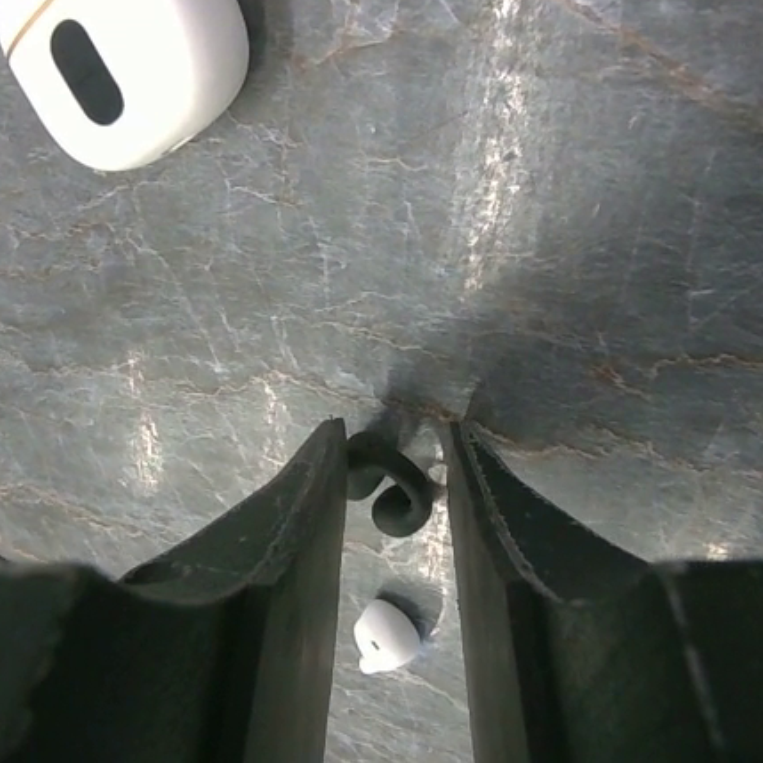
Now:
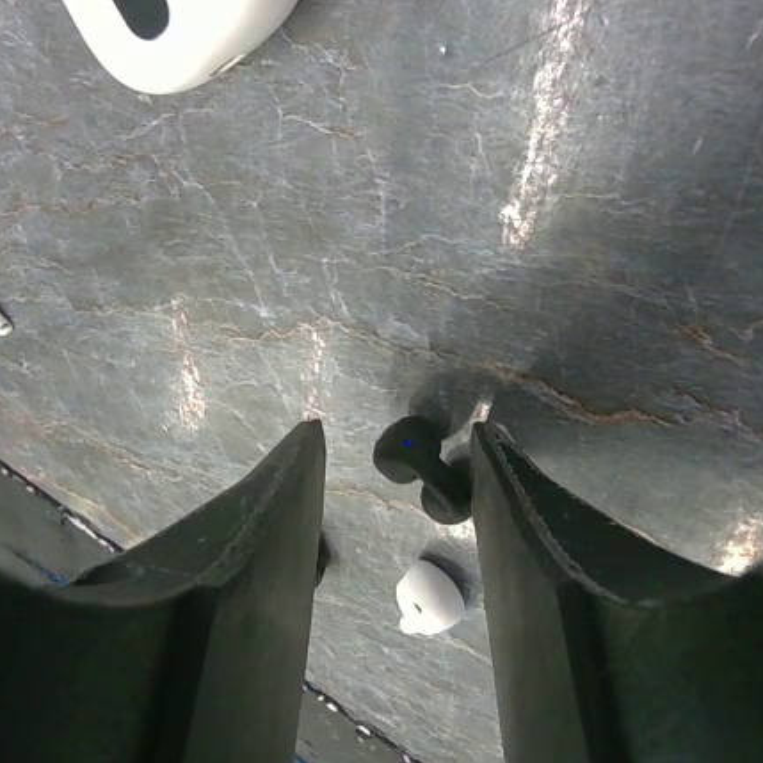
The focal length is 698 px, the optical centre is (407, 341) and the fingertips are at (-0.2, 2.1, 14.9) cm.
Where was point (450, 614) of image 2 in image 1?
[407, 650]
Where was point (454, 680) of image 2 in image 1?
[415, 717]
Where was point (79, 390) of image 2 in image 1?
[36, 450]
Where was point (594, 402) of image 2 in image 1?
[526, 439]
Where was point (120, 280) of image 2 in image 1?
[77, 341]
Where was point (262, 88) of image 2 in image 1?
[210, 162]
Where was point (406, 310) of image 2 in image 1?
[351, 361]
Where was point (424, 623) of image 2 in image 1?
[382, 661]
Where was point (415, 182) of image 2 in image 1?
[353, 245]
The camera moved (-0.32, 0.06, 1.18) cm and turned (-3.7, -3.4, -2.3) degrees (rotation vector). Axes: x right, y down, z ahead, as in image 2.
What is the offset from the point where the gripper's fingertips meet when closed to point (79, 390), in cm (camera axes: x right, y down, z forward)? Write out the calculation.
Match in image 1: (36, 450)
Lens distortion: small
Without the rotation = (36, 450) rotated by (3.7, 3.4, 2.3) degrees = (87, 388)
Parallax in x = 87 - 79 = 8 px, too small to triangulate
Depth by eye: about 24.5 cm
Right of the camera = (x - centre x) * depth / focal length = (79 - 407) * 24.5 / 698 = -11.5 cm
Down from the camera = (y - centre y) * depth / focal length = (390 - 341) * 24.5 / 698 = 1.7 cm
From the fingertips = (right, down, depth) - fingertips = (-11.5, 1.7, 24.5) - (-0.2, 2.1, 14.9) = (-11.3, -0.4, 9.6) cm
Would the fingertips close on that exact spot? no
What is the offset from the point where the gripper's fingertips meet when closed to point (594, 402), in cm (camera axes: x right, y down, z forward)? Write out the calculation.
Match in image 1: (526, 439)
Lens distortion: small
Without the rotation = (526, 439) rotated by (3.7, 3.4, 2.3) degrees = (565, 400)
Parallax in x = 565 - 594 = -29 px
Pixels from centre = 565 - 407 = 158 px
Depth = (focal length * move right - pixels from centre * move ahead) / parallax = (698 * (-0.32) - 158 * 1.18) / (-29) = (-223.36 - 186.44) / (-29) = -409.8 / (-29) = 14.1 cm
Right of the camera = (x - centre x) * depth / focal length = (594 - 407) * 14.1 / 698 = 3.8 cm
Down from the camera = (y - centre y) * depth / focal length = (402 - 341) * 14.1 / 698 = 1.2 cm
From the fingertips = (right, down, depth) - fingertips = (3.8, 1.2, 14.1) - (-0.2, 2.1, 14.9) = (4.0, -0.9, -0.8) cm
Would the fingertips close on that exact spot? maybe
